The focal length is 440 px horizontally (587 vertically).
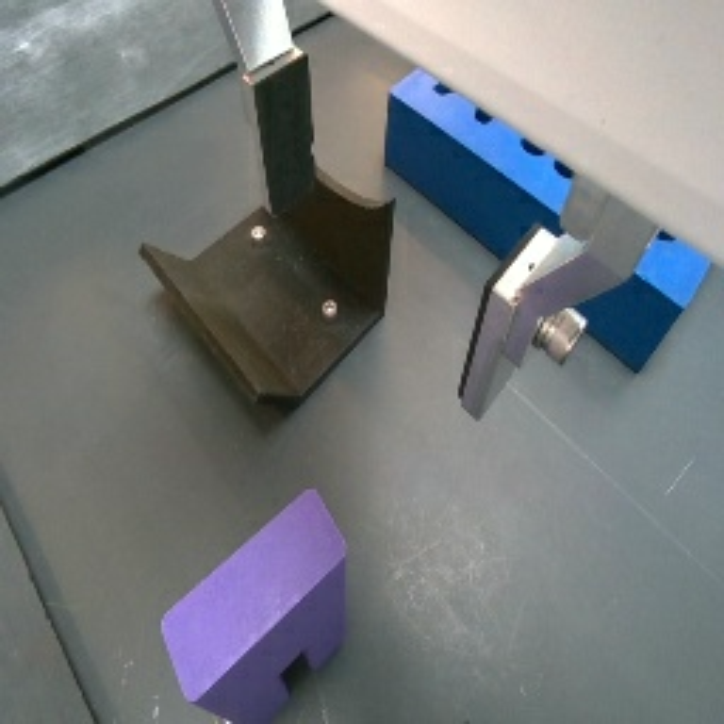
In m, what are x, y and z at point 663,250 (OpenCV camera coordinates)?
(0.187, -0.051, 0.264)

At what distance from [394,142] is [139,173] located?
0.212 meters

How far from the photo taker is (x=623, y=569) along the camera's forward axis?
0.753 feet

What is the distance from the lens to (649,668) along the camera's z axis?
8.25 inches

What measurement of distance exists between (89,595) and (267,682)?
120mm

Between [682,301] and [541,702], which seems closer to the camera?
[541,702]

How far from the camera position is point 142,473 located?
0.248 meters

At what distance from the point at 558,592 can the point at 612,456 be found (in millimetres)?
75

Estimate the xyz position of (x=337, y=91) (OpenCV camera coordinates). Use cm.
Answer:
(-1.5, -19.6, 42.5)

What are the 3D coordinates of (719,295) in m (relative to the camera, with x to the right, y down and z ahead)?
(0.265, -0.036, 0.316)

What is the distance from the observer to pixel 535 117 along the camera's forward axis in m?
0.070

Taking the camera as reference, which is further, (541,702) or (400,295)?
(400,295)

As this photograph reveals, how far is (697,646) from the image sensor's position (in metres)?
0.214

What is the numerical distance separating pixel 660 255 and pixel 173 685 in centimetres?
31.7

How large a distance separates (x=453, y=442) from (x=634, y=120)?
0.210 metres

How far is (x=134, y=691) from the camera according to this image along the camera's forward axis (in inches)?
7.93

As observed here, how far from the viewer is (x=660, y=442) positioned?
26.3 centimetres

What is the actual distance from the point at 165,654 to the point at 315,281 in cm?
18.7

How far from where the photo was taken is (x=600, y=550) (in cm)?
23.4

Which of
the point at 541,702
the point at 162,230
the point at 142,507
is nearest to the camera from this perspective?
the point at 541,702

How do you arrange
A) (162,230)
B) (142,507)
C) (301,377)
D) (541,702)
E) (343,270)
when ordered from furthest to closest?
(162,230)
(343,270)
(301,377)
(142,507)
(541,702)

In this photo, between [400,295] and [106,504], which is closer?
[106,504]

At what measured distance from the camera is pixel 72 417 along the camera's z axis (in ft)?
0.864
